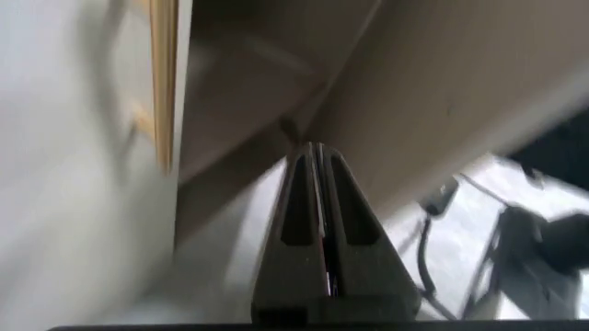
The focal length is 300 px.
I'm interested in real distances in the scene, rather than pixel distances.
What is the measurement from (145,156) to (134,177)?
0.071 ft

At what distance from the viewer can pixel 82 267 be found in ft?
0.906

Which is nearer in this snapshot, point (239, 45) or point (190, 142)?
point (190, 142)

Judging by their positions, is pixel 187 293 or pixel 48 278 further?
pixel 187 293

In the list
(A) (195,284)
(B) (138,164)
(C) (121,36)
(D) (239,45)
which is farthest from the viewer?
(A) (195,284)

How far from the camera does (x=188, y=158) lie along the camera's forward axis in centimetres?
36.2

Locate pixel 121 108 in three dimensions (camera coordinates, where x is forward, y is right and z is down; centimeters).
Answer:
(16.0, -9.4, -3.2)

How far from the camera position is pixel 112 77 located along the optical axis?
140 mm

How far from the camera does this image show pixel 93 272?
1.012 ft

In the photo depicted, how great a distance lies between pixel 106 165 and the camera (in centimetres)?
18.8

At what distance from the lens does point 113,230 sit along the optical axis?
0.883ft

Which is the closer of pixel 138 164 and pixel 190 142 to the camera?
pixel 138 164

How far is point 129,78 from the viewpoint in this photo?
0.488 ft

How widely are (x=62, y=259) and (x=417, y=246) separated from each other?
927 mm

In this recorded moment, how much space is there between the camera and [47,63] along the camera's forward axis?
0.111 m

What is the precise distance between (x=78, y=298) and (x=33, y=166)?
0.867 ft

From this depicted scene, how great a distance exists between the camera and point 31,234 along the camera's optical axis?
18.2 centimetres

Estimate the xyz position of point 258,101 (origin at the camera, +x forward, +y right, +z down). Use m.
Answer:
(0.462, -0.057, -0.104)

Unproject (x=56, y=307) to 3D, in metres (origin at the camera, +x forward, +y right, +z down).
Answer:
(0.300, -0.243, 0.141)

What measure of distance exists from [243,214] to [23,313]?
60.6cm

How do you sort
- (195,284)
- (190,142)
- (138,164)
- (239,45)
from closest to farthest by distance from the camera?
1. (138,164)
2. (190,142)
3. (239,45)
4. (195,284)

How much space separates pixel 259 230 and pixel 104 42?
75.5cm

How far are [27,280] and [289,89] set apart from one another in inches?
16.17
